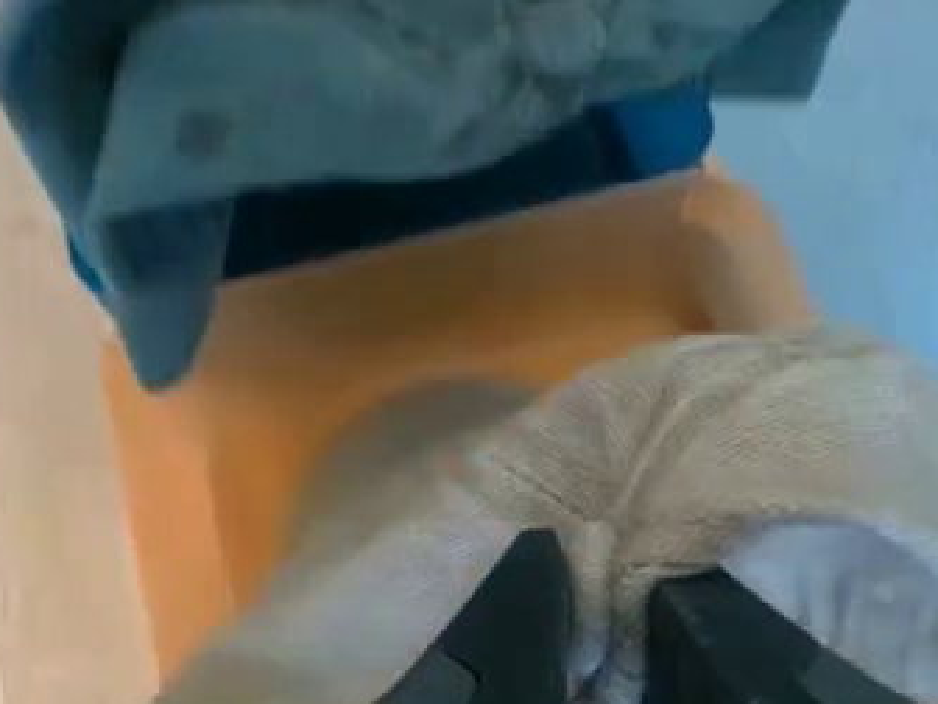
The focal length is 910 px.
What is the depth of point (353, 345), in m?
0.283
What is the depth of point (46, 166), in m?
0.185
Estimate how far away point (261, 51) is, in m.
0.163
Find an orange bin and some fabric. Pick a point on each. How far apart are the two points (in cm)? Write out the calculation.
Orange bin: at (515, 297), depth ≈ 28.7 cm
Fabric: at (769, 459), depth ≈ 10.0 cm
Offset across the image ≈ 5.2 cm
Depth offset = 28.7 − 10.0 = 18.7 cm
Straight-line distance = √(offset across the image² + depth offset²) = √(5.2² + 18.7²) = 19.4 cm
